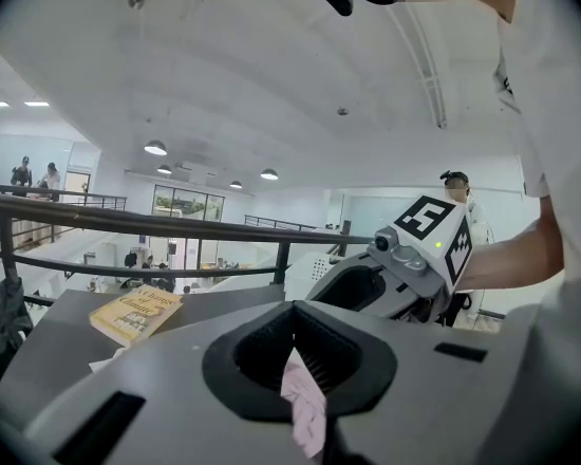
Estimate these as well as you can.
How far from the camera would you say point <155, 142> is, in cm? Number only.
240.3
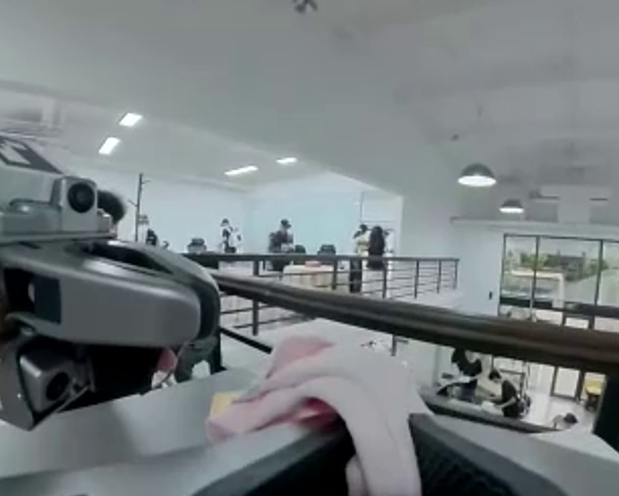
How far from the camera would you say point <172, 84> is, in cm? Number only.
253.8
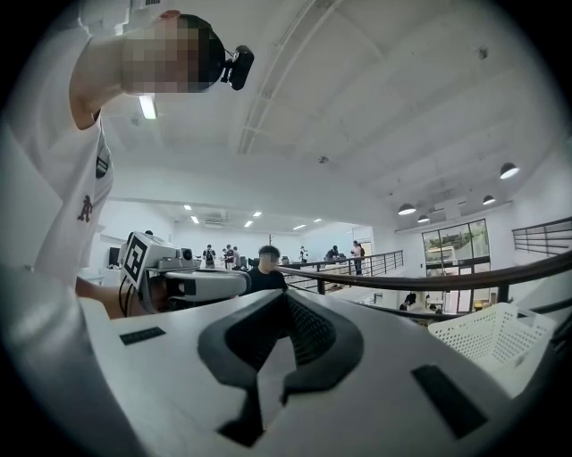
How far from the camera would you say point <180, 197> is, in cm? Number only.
219.4
